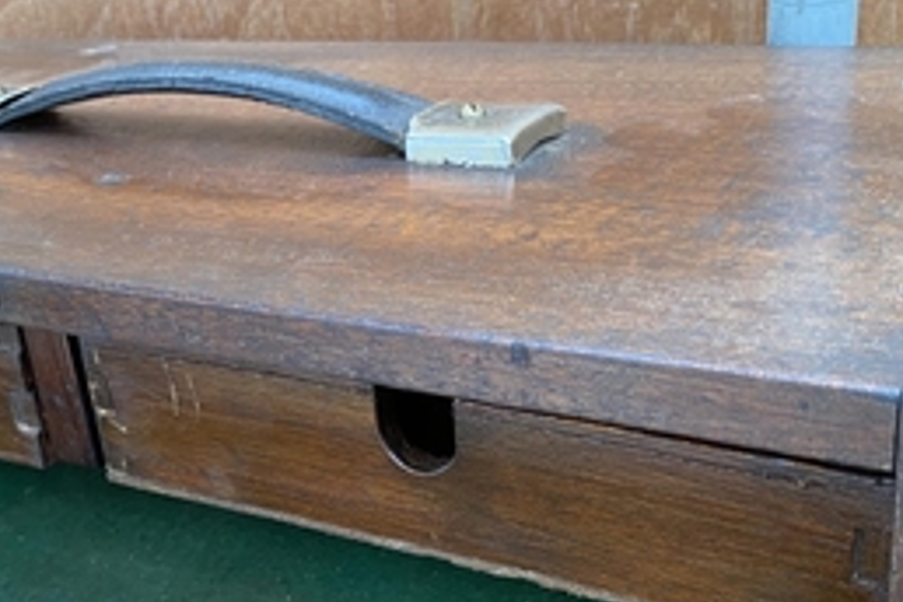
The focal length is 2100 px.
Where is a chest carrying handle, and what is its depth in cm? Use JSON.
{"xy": [285, 92], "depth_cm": 54.1}
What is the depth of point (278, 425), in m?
0.505
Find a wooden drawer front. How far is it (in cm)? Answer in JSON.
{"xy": [516, 495], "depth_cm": 47.6}
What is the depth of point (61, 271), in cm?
48.5
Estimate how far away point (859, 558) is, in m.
0.436
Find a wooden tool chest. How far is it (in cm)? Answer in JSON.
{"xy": [358, 523], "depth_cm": 50.6}
